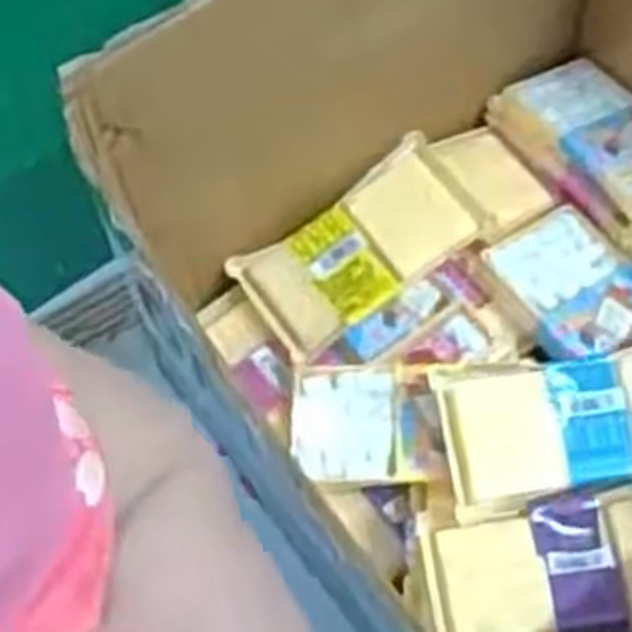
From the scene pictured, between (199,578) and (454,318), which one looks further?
(454,318)

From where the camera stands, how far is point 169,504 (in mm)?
279

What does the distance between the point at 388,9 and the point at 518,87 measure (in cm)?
12.9

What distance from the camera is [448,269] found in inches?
29.16

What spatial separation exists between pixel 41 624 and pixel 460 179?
54.1 cm

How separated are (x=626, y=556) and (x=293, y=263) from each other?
250 mm

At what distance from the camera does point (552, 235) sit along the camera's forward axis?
75.3 centimetres

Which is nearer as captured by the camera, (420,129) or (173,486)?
(173,486)

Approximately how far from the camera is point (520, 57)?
2.558 feet

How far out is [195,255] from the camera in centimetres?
72.5

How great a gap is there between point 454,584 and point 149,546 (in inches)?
15.70

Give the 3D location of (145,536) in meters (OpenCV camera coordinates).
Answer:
(-0.036, 0.047, 0.274)

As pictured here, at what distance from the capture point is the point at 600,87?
0.774 m

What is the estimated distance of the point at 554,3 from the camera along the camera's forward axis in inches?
29.73

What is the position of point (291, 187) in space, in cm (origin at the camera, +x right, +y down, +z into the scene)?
(-1.4, -7.4, 74.3)

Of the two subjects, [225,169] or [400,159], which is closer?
[225,169]

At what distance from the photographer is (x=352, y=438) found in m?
0.687

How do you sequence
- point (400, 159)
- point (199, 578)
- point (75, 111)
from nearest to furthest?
point (199, 578) → point (75, 111) → point (400, 159)

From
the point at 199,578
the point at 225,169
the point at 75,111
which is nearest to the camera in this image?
the point at 199,578

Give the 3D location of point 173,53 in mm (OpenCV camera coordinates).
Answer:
(-66, -121, 604)

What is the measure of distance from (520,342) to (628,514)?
0.123 m

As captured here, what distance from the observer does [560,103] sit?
0.770 meters

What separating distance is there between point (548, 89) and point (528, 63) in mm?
22
